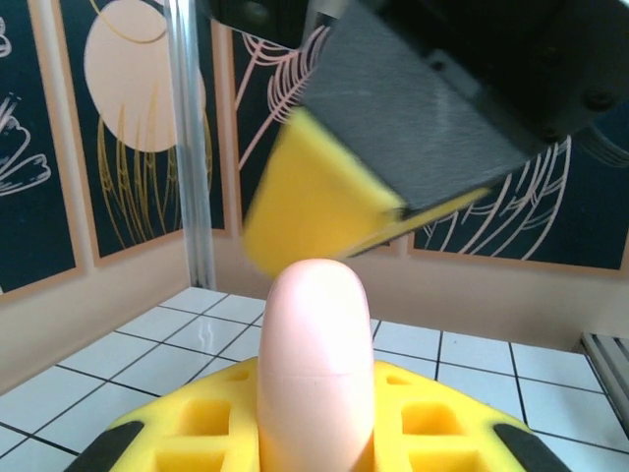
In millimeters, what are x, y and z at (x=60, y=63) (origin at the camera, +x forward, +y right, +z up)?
(541, -354, 246)

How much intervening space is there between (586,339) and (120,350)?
71.5 centimetres

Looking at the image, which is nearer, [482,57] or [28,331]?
[482,57]

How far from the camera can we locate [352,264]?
739 millimetres

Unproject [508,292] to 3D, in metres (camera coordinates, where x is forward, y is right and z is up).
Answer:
(0.648, 0.329, -0.091)

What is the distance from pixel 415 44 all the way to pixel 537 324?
0.68 meters

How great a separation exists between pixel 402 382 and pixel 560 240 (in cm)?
64.3

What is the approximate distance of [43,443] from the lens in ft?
1.32

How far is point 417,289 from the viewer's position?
704 millimetres

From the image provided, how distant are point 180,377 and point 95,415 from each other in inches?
4.10

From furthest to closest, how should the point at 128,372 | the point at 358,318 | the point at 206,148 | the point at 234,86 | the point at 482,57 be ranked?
1. the point at 206,148
2. the point at 234,86
3. the point at 128,372
4. the point at 482,57
5. the point at 358,318

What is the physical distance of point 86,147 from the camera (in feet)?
1.94

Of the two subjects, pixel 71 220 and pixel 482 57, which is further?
pixel 71 220

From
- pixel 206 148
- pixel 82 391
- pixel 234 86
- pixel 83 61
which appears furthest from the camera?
pixel 206 148

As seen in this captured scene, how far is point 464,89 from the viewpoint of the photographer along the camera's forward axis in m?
0.09

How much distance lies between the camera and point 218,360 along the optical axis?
1.806 ft

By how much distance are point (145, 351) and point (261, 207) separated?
1.853 ft

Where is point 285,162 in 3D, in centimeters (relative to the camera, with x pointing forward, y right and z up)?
(8.4, -0.6, 1.6)

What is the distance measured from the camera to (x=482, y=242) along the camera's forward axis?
64.6 cm

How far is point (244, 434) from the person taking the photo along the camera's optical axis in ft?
0.20

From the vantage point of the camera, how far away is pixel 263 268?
0.311 feet

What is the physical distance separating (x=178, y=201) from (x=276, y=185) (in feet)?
2.51
